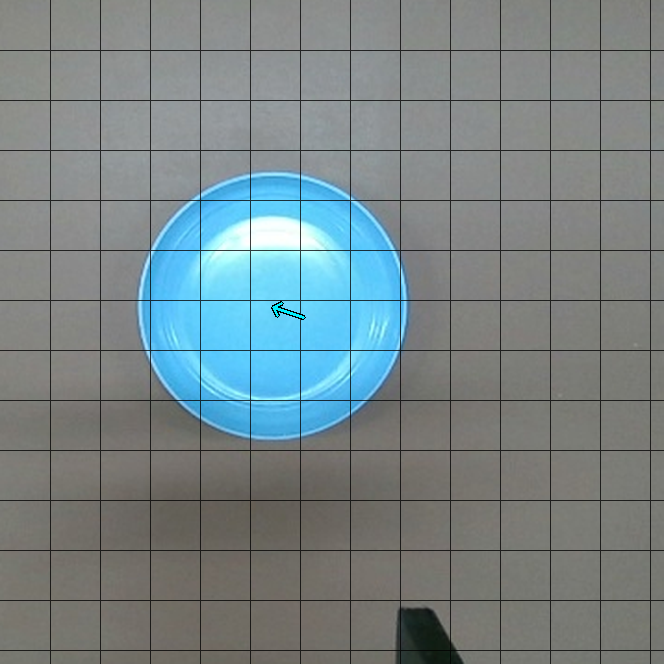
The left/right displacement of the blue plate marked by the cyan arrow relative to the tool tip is 4.1 cm right.
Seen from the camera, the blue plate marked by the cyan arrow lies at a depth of 54.8 cm.
